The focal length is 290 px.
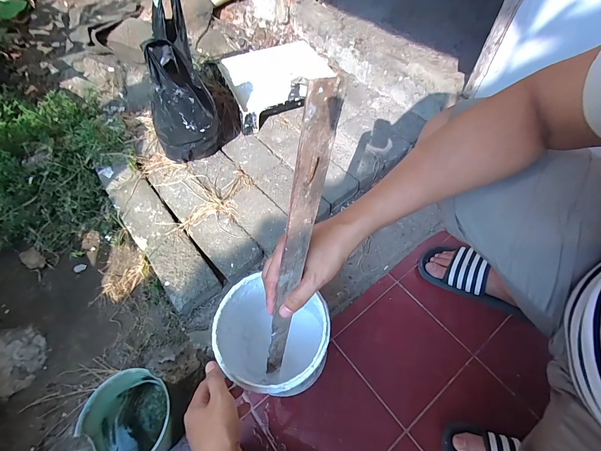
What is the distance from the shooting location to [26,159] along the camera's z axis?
88.7cm

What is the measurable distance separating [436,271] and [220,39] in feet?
3.952

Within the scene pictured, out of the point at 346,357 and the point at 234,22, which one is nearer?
the point at 346,357

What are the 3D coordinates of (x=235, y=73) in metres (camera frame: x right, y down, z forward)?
(-0.237, -0.555, 1.052)

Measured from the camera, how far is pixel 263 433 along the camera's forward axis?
1.774ft

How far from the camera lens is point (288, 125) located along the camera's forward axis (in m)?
0.943

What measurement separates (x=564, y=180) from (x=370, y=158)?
0.533 m

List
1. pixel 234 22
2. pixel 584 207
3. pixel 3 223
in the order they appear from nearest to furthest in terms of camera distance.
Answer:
pixel 584 207 → pixel 3 223 → pixel 234 22

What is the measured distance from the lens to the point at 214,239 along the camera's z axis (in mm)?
728

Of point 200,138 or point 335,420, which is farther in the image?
point 200,138

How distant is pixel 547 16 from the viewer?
578mm

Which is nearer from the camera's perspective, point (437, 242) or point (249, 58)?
point (437, 242)

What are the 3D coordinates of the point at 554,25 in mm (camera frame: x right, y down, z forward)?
(508, -400, 579)

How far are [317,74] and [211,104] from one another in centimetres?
47.8

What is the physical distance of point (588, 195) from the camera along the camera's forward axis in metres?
0.355

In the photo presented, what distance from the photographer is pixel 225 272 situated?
2.230 ft

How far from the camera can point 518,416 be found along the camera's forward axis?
535 millimetres

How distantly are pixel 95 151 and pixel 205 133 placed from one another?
37.7 cm

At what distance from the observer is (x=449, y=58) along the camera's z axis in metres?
0.992

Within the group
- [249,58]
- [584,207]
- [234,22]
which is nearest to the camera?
[584,207]

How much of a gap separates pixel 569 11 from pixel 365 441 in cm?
89.4

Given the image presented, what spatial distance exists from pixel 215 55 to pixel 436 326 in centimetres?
117.6

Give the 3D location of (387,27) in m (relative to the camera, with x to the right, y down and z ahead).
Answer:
(0.341, -0.771, 1.127)
